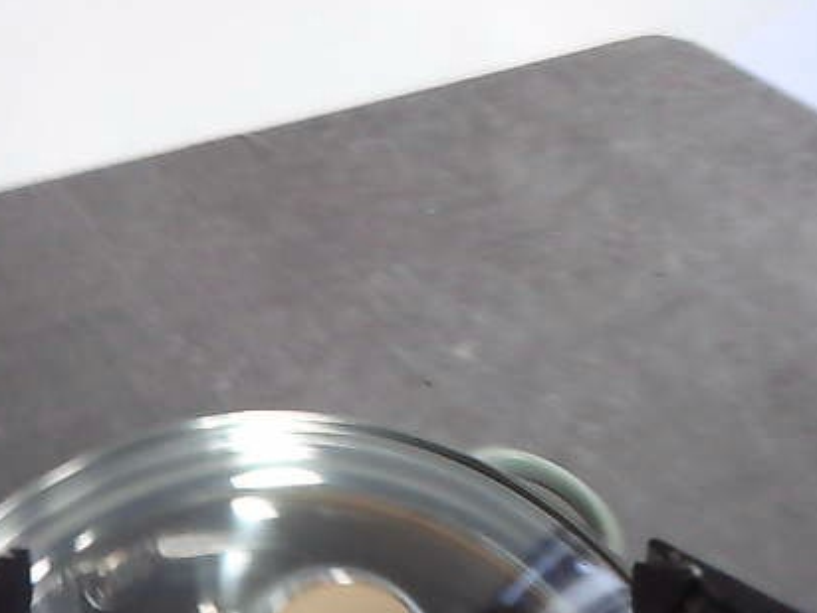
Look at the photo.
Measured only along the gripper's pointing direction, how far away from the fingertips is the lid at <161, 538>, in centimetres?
That'd be 15.2 centimetres.

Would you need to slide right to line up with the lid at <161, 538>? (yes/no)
no

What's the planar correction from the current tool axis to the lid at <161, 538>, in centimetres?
Move 5.9 centimetres left and 8.1 centimetres down.

